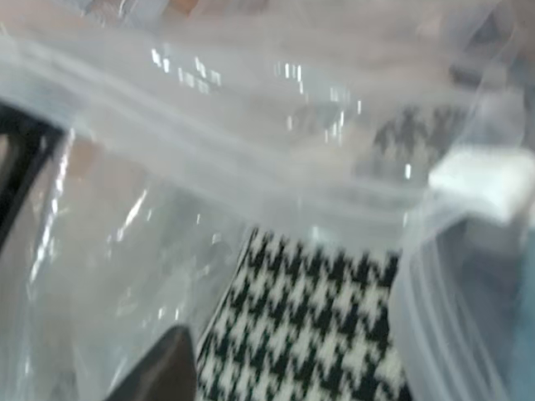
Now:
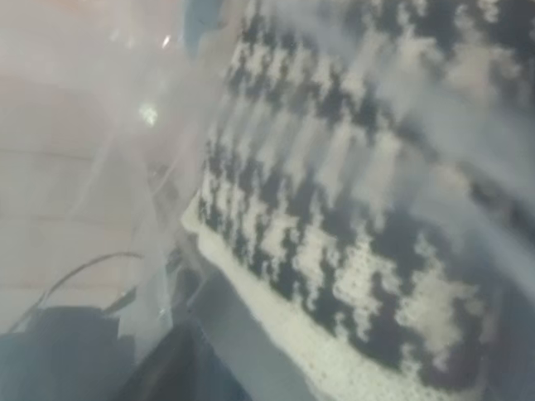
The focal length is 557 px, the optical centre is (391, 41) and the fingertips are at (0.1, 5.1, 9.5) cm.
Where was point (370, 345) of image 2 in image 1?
out of view
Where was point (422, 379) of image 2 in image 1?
out of view
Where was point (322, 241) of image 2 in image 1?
[320, 395]
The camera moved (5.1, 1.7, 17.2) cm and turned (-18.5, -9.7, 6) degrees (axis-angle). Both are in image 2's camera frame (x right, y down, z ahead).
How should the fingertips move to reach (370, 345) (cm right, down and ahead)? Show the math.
In image 1: out of view, so can't triangulate
Depth ≈ 14.8 cm
Right of the camera ≈ -0.5 cm
Down from the camera ≈ 7.5 cm
From the fingertips = (right, down, depth) − fingertips = (-0.5, 7.5, 14.8) − (0.1, 5.1, 9.5) = (-0.6, 2.4, 5.3) cm
If I closed now, would that point be between the fingertips? no
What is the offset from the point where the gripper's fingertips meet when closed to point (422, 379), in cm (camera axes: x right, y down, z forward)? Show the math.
In image 1: out of view, so can't triangulate
Depth ≈ 13.7 cm
Right of the camera ≈ 0.8 cm
Down from the camera ≈ 7.8 cm
From the fingertips = (right, down, depth) − fingertips = (0.8, 7.8, 13.7) − (0.1, 5.1, 9.5) = (0.7, 2.7, 4.2) cm
If I closed now, would that point be between the fingertips? no
